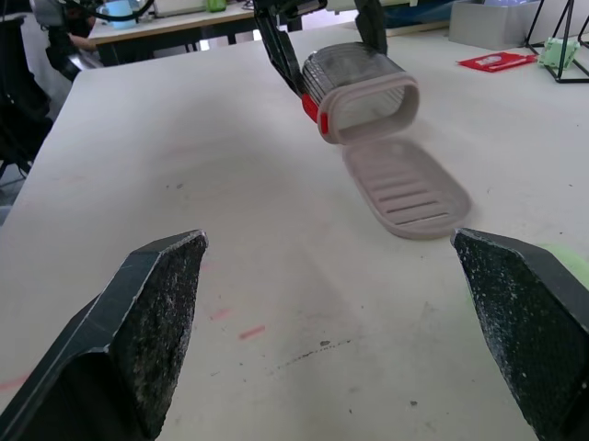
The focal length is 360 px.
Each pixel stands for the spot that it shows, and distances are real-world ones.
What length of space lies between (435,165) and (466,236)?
0.17 m

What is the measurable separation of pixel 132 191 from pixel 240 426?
0.679 ft

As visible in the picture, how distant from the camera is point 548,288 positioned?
6.5cm

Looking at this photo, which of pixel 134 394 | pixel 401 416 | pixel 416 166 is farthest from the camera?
pixel 416 166

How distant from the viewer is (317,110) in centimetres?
25.1

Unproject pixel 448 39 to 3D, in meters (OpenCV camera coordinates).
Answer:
(0.252, -0.301, 0.590)

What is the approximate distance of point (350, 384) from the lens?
0.425 feet

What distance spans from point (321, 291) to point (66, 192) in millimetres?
235

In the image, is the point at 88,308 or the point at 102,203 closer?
the point at 88,308

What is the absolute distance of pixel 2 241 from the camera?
237 millimetres

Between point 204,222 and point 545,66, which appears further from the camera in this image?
point 545,66

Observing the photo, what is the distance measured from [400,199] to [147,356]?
0.19 metres

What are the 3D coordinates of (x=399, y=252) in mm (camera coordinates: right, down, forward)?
(53, 16, 185)

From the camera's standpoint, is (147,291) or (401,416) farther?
(401,416)

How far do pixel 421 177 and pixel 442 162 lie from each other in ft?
0.10

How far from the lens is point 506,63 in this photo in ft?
1.44

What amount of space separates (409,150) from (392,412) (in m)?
0.21

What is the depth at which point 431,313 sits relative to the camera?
5.94 inches

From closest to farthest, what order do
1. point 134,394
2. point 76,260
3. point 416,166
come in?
point 134,394 → point 76,260 → point 416,166

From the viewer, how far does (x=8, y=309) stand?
18.2 centimetres

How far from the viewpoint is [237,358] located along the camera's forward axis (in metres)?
0.14

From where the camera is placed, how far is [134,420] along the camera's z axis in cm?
6.3

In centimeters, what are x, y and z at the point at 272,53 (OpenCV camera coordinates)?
(-1.8, -12.6, 26.9)
